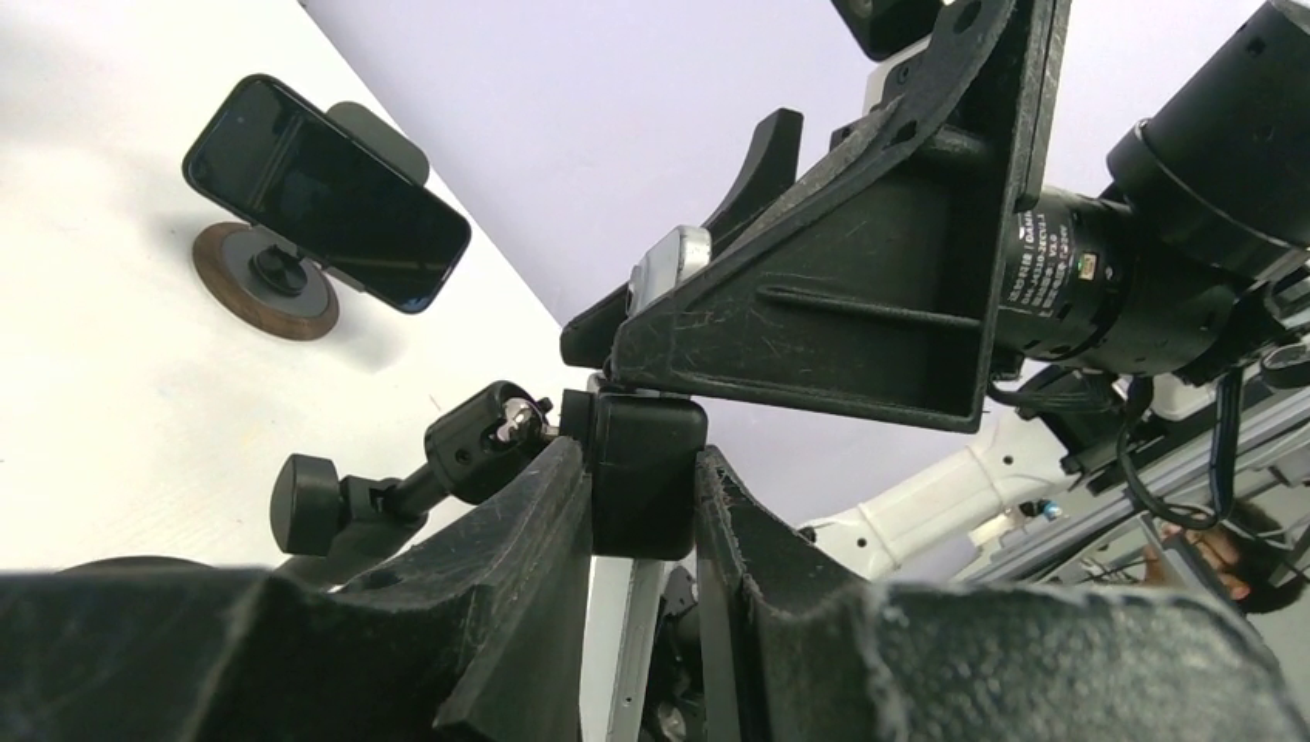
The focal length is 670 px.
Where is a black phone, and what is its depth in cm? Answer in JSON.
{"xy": [280, 166], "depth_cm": 37.0}
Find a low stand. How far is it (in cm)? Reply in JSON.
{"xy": [266, 282], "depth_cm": 42.0}
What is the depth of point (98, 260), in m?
0.345
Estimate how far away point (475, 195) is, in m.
0.813
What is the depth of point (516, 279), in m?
0.773
